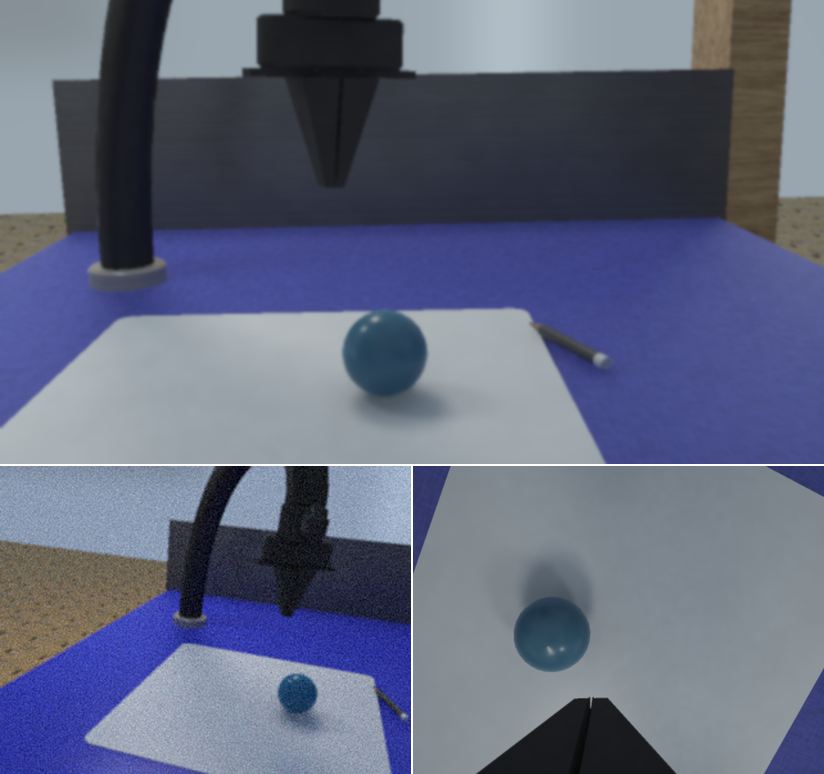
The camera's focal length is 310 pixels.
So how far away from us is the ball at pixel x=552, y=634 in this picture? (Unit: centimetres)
24.0
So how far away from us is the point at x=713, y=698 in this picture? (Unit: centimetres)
33.2
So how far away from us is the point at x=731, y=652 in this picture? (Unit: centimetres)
32.3
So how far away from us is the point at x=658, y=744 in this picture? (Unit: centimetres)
33.9
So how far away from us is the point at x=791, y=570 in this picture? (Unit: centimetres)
30.9
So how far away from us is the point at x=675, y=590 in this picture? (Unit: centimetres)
30.6
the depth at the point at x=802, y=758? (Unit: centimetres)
35.6
